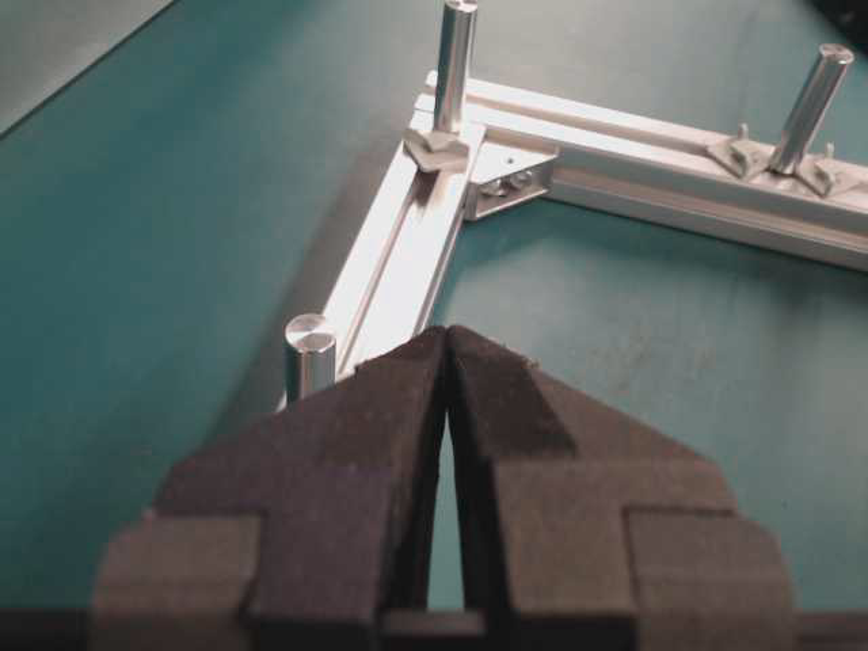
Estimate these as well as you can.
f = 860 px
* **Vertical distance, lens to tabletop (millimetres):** 227
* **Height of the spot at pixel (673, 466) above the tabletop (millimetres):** 172
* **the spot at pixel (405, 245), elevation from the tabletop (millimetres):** 22
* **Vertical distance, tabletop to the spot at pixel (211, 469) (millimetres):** 166
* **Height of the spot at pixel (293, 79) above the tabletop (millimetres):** 0
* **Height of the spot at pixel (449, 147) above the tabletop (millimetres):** 32
